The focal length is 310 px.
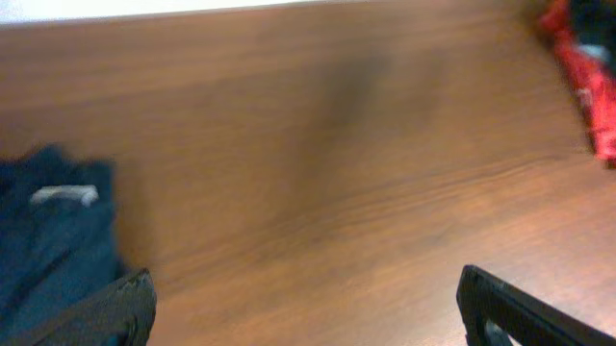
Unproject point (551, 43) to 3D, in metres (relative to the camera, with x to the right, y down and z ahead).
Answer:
(0.528, -0.284, 0.674)

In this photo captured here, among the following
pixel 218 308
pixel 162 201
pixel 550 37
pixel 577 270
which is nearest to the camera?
pixel 218 308

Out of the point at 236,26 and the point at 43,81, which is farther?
the point at 236,26

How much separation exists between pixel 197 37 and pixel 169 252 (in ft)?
1.085

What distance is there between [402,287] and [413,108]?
28.6cm

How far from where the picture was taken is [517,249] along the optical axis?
44.4 centimetres

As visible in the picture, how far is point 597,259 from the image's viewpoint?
465 mm

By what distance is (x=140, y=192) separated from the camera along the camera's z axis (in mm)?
372

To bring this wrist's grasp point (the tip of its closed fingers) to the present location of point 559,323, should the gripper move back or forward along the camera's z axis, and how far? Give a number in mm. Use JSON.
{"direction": "back", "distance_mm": 34}

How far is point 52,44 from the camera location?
1.417 ft

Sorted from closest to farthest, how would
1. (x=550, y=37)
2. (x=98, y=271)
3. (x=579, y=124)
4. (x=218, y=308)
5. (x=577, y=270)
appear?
(x=98, y=271)
(x=218, y=308)
(x=577, y=270)
(x=579, y=124)
(x=550, y=37)

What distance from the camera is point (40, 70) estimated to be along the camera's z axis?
41.2cm

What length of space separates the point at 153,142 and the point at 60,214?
14.1cm

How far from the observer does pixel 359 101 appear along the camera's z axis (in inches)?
19.59

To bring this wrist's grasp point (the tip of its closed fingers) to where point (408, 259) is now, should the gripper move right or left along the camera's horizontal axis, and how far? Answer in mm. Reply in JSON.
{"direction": "right", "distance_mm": 130}

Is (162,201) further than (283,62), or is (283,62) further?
(283,62)

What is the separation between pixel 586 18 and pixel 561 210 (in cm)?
42.6

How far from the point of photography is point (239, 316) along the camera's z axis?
0.339 metres

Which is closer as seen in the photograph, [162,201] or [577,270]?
[162,201]

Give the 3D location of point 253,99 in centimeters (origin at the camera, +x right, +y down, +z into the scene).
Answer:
(-8.1, -10.9, 46.0)

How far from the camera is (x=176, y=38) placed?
47.7 centimetres

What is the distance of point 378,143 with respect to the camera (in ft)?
1.545

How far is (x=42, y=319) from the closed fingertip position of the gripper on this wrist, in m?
0.290

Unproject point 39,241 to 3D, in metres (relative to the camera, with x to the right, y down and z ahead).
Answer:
(-0.249, 0.063, 0.286)

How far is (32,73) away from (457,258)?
0.617m

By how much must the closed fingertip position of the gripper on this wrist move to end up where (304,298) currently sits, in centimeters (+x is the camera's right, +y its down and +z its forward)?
(-0.4, 11.1, 26.5)

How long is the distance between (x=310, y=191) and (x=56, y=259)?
274mm
